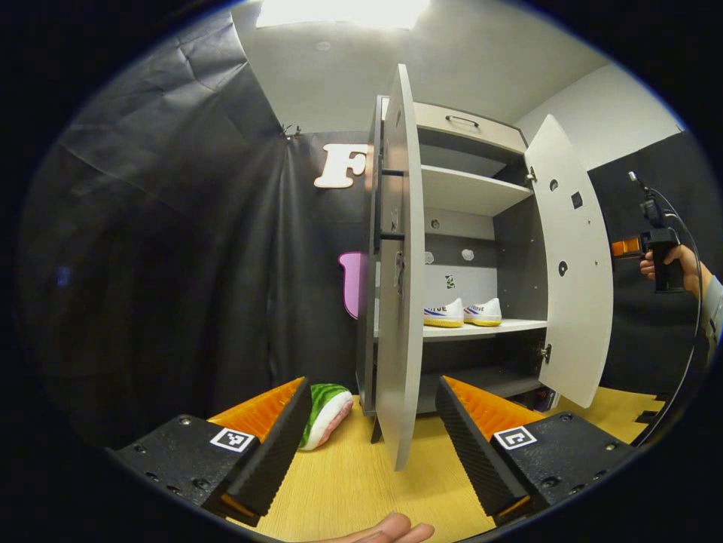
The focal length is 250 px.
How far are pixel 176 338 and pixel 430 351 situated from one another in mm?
710

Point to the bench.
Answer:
(342,489)

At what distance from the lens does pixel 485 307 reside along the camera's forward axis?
1.647ft

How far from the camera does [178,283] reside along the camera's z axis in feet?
1.49

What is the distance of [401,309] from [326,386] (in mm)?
431

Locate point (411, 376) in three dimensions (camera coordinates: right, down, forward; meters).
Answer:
(0.048, 0.116, 0.210)

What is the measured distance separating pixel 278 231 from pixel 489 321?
0.84 metres

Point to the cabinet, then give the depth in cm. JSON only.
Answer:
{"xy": [471, 136], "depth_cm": 54.6}

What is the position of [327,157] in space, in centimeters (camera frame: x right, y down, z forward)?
(-16.5, -60.0, 100.3)

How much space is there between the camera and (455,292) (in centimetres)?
76.3

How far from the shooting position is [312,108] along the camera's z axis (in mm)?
1094

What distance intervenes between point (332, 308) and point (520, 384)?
0.71 m

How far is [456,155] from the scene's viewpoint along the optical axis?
0.66 metres

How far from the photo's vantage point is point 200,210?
51.1cm

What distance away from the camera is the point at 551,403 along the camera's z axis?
398 millimetres

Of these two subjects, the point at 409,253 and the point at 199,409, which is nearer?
the point at 409,253

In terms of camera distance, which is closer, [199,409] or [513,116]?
[199,409]

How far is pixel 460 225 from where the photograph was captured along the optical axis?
78.4 centimetres

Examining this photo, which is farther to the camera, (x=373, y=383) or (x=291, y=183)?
(x=291, y=183)
